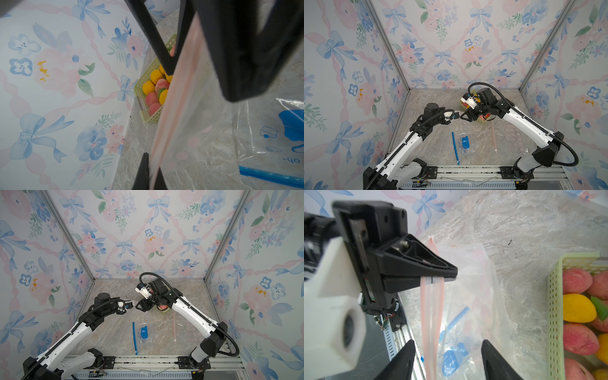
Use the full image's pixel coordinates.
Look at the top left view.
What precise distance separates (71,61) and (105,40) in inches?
7.91

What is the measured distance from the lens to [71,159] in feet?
1.461

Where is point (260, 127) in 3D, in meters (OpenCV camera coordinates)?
(0.240, 0.062, 0.229)

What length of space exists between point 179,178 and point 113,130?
38.2 centimetres

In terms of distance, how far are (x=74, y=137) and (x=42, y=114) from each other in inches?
5.55

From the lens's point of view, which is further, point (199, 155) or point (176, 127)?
point (199, 155)

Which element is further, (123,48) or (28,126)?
(123,48)

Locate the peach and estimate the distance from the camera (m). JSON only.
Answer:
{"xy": [161, 84], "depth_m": 0.412}

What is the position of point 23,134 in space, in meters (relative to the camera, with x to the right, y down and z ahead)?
(-0.437, 0.121, 0.367)

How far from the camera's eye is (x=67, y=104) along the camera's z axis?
17.70 inches

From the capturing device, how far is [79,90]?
1.574 ft

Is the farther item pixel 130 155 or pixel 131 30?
pixel 131 30

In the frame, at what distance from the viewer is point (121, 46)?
62.0 cm

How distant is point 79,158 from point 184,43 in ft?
1.904

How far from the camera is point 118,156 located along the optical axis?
0.571 metres

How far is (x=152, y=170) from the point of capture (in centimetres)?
7.3

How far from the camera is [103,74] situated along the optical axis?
54.8 cm

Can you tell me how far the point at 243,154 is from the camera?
23.4cm
